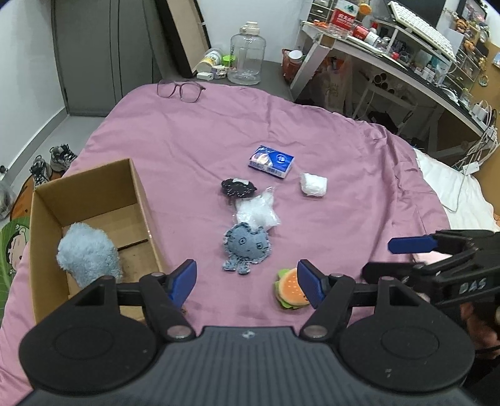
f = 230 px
Q1. Next: overall length of the blue tissue pack. No need to be exact.
A1. 3 in

Q2. Range to the fluffy light-blue plush? No need to be exact.
A2. 8 in

Q3. The brown cardboard box is how far from the camera? No need to be exact.
A3. 12 in

Q4. What's the z-distance of the blue tissue pack from the camera? No need to be exact.
A4. 16 in

